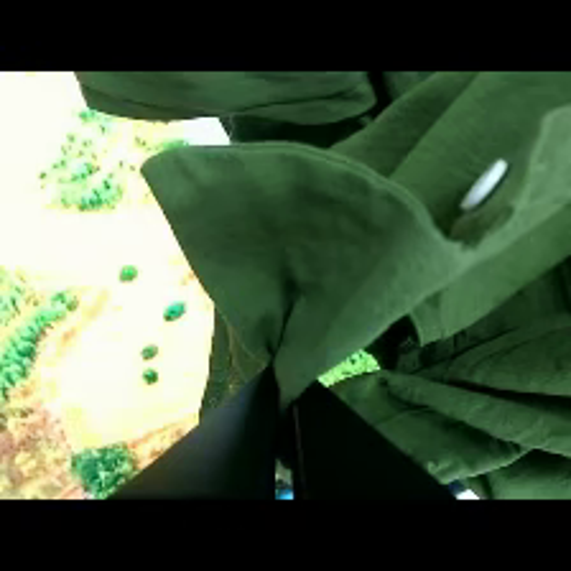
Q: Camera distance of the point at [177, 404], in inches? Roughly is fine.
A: 13 in
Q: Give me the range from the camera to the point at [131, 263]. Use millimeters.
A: 308 mm
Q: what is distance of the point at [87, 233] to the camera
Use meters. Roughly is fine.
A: 0.30 m
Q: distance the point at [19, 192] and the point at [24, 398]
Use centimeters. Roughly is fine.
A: 10 cm
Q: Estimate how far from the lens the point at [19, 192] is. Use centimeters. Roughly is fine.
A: 29 cm
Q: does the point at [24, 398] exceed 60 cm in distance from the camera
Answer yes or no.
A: no
